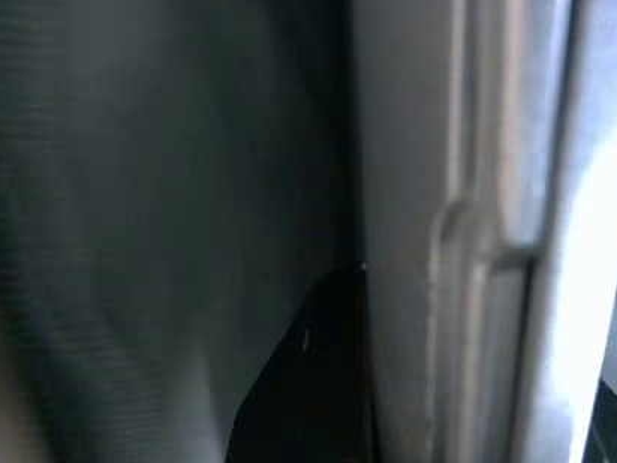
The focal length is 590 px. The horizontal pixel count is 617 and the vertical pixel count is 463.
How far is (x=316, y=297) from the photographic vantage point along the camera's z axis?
0.074 metres

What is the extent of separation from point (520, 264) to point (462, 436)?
16 mm

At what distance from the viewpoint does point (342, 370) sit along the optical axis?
0.217 feet

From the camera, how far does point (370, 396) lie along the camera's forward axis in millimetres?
64

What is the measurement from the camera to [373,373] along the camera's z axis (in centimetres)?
6.5

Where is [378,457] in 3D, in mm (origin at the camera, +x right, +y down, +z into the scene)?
(7, 24, 62)

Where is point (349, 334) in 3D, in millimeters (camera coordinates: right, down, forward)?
(5, 12, 69)

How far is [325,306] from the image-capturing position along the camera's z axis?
73 millimetres

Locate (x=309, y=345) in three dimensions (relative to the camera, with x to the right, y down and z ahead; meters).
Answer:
(0.000, 0.013, 0.070)

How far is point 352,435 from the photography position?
0.061m

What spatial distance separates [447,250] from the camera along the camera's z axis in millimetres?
54

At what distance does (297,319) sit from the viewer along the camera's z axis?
0.073 metres

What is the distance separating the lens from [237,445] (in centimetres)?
6.3
